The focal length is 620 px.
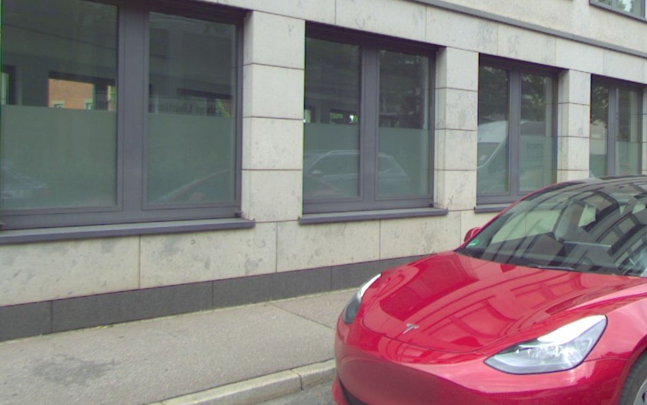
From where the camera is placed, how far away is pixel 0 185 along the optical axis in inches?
204

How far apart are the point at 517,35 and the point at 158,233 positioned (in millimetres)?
5478

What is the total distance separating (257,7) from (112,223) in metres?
2.35

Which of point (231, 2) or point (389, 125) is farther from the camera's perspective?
point (389, 125)

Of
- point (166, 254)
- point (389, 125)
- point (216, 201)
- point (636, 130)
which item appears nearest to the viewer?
point (166, 254)

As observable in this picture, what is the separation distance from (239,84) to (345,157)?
4.97 ft

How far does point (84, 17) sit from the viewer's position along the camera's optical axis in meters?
7.64

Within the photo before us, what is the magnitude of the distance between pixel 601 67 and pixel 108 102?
7.61 m

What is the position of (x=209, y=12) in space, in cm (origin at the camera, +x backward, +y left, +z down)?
(-604, 108, -175)

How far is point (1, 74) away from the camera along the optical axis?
5111 millimetres

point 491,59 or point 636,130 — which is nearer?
point 491,59

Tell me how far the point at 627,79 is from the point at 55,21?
29.2 feet

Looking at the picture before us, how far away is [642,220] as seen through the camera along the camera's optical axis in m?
5.45

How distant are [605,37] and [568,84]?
4.14ft

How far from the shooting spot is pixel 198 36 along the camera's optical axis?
8.57 metres

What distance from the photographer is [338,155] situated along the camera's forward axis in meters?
7.07

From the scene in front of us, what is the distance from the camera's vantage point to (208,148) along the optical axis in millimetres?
6132

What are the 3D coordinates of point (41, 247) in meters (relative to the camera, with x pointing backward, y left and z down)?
(-5.19, 2.19, 0.33)

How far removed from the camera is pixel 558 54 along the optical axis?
8.90 meters

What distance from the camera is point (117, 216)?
224 inches

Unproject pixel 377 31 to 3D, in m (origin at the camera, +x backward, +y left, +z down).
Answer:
(-7.12, -0.63, -1.90)

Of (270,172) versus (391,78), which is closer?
(270,172)

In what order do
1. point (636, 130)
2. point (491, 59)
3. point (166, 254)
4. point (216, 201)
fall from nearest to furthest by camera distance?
point (166, 254)
point (216, 201)
point (491, 59)
point (636, 130)
